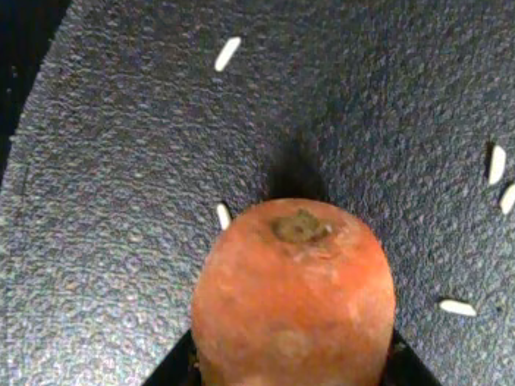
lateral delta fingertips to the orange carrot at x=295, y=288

Right 1 millimetre

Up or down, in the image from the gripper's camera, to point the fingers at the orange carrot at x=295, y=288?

Up

